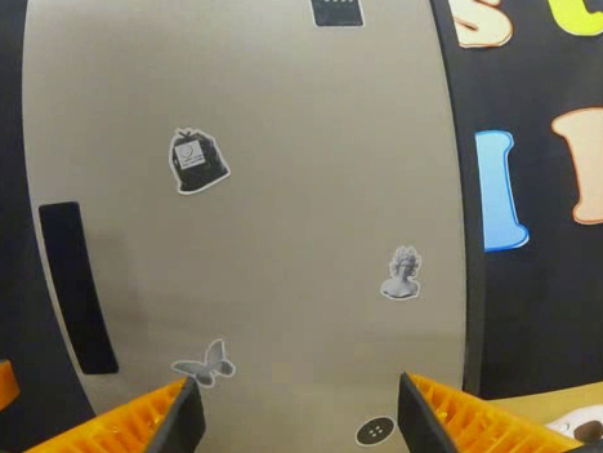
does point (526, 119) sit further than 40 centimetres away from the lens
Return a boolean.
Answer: True
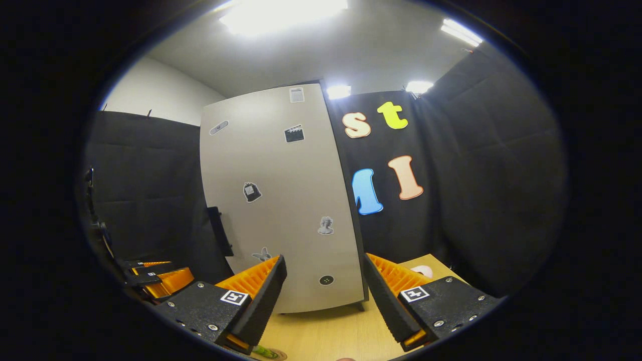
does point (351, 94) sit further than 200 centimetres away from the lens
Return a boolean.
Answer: False
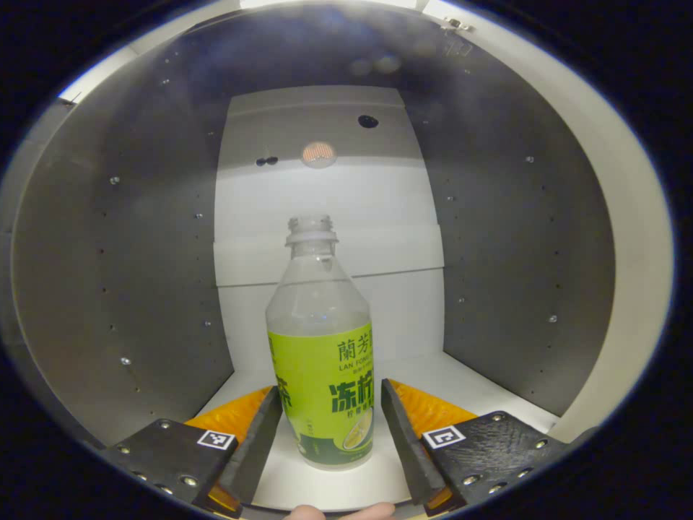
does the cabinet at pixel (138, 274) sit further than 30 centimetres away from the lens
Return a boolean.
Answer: False
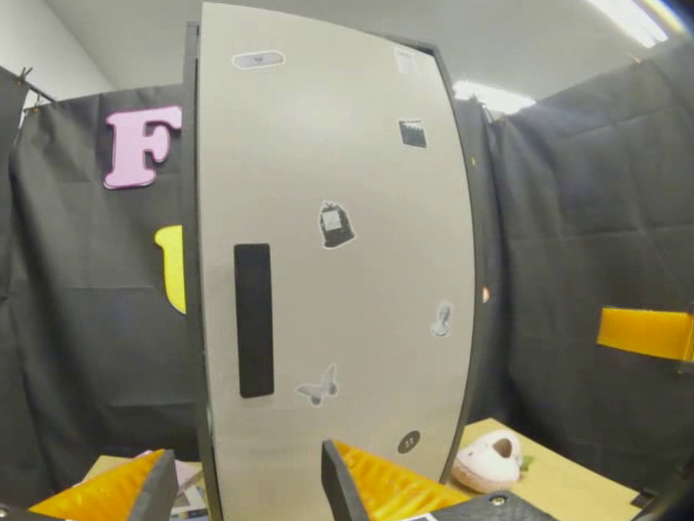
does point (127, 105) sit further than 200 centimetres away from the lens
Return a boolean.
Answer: False
